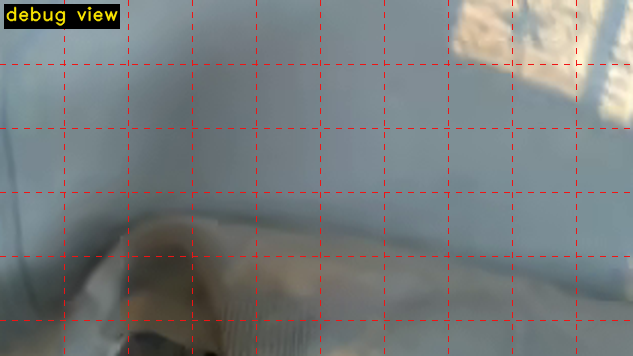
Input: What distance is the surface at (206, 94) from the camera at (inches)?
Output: Looks like 9 in.
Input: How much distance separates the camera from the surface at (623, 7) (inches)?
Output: It's roughly 9 in from the lens.
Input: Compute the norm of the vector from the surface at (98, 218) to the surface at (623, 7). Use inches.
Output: ~8 in
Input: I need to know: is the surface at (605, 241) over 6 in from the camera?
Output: Yes
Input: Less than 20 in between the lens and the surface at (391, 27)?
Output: Yes
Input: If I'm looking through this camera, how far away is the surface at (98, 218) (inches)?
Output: It's roughly 9 in from the lens.
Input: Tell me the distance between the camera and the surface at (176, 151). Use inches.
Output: I'd estimate 9 in.
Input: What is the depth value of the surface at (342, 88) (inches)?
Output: I'd estimate 9 in.
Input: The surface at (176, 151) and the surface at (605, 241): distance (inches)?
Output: About 6 in, straight-line.
